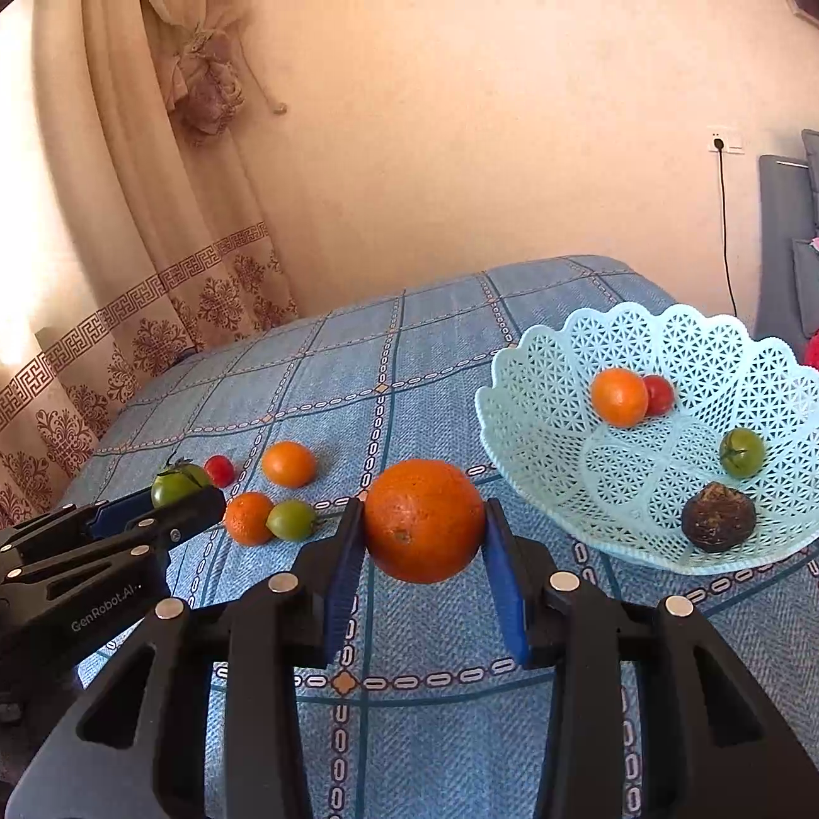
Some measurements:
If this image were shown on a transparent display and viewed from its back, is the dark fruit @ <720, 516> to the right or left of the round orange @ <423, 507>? left
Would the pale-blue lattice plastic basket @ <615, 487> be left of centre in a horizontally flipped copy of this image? yes
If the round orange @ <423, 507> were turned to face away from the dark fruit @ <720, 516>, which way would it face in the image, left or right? left
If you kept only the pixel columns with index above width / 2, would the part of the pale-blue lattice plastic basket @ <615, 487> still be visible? yes
